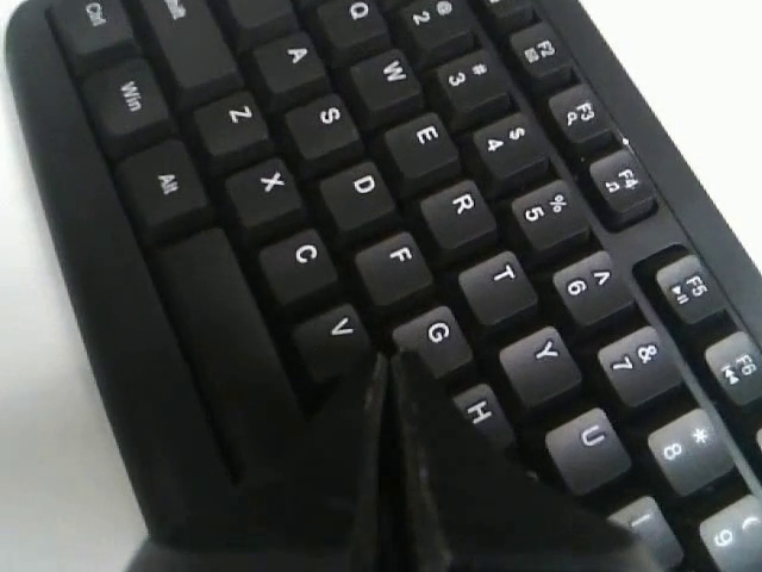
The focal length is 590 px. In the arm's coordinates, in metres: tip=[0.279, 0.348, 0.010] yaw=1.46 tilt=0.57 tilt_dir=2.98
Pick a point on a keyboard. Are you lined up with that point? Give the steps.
Keyboard: at (294, 190)
Where the gripper would land: (386, 425)
Error right in the picture ≈ -0.022 m
Error up in the picture ≈ 0.053 m
Picture right, in the arm's axes = (cos(yaw), sin(yaw)) = (cos(1.46), sin(1.46)) = (0.111, 0.994)
Picture up, in the arm's axes = (-sin(yaw), cos(yaw)) = (-0.994, 0.111)
Move = error right × picture right + error up × picture up = -0.022 × (0.111, 0.994) + 0.053 × (-0.994, 0.111) = (-0.055, -0.016) m
Goal = tip + move = (0.279, 0.348) + (-0.055, -0.016) = (0.224, 0.332) m
Length of the move = √((-0.055)² + (-0.016)²) = 0.057 m
Lined up (within 0.02 m)? 0.057 ≥ 0.02, so no
